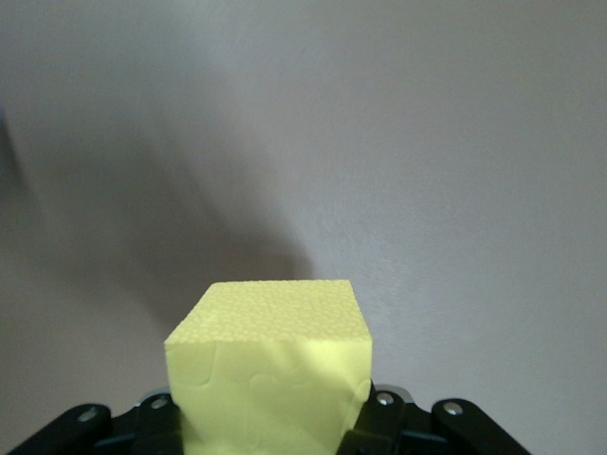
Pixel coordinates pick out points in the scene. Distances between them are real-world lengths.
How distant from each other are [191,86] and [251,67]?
3.4cm

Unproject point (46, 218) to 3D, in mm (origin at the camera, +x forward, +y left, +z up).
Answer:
(191, 136, 6)

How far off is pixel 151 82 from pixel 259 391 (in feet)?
0.543

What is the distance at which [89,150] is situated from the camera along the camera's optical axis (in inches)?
7.51

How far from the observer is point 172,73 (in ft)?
0.632

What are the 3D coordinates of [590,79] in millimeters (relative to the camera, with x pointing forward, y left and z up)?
(223, -174, 92)

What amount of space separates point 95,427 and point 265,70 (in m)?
0.176

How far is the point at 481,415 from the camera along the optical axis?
0.103 meters

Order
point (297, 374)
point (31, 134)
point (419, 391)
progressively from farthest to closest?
point (419, 391) > point (31, 134) > point (297, 374)

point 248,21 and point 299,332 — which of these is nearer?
point 299,332

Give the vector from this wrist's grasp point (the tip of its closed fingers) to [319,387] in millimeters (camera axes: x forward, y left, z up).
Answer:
(-59, -15, 15)

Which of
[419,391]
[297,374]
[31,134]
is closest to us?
[297,374]

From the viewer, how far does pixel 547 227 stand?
0.227m

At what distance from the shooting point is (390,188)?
212 millimetres

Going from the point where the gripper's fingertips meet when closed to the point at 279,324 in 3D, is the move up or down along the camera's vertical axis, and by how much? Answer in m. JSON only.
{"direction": "up", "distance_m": 0.030}

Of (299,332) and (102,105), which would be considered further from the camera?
(102,105)

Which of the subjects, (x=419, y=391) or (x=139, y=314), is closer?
(x=139, y=314)

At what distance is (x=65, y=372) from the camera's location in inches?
7.79

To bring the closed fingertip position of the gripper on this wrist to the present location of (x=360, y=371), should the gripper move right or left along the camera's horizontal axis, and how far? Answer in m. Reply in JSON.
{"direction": "right", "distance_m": 0.027}

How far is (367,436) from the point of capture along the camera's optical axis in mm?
89

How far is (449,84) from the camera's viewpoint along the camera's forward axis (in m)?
0.212

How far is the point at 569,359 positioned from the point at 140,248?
0.273m

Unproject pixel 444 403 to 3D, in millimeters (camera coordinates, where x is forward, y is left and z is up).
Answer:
(110, -42, -53)

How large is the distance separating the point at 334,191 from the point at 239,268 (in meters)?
0.069

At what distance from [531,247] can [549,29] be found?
13.1cm

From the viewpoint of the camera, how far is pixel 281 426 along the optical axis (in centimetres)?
10.8

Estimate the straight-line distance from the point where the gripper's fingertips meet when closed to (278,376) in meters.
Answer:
0.063
